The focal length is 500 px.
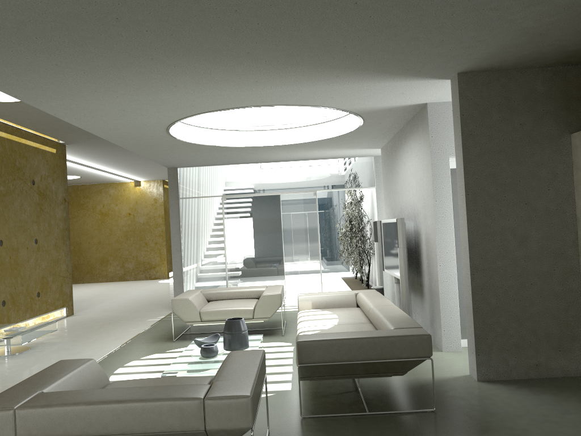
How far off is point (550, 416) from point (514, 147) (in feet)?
7.21

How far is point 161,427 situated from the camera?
2.57 m

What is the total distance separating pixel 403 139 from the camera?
677cm

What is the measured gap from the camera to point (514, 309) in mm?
4378

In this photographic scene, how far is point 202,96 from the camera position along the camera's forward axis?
4712mm

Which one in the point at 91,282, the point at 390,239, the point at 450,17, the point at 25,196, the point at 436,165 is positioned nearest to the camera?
the point at 450,17

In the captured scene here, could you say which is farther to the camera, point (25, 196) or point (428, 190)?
point (25, 196)

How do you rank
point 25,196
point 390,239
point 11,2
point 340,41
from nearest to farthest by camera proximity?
point 11,2
point 340,41
point 390,239
point 25,196

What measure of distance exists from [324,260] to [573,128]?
1141cm

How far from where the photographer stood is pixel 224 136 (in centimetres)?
743

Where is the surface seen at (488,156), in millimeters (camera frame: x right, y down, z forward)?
(1734, -535, 4412)

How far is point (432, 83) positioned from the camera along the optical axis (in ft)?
15.5

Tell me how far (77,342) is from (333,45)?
5.65m

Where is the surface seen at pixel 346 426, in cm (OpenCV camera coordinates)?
(40, 147, 355)

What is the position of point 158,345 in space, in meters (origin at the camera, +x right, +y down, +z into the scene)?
(-1.72, 1.66, 6.55)

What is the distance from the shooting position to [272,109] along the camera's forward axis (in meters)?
6.54

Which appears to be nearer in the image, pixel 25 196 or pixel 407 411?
pixel 407 411

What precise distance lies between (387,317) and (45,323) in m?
5.01

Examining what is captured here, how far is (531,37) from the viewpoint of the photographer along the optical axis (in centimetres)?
366

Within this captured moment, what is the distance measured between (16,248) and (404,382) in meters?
6.42

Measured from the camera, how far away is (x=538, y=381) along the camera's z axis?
4.27 metres

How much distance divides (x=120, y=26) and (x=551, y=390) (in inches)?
164

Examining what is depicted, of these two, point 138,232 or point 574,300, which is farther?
point 138,232
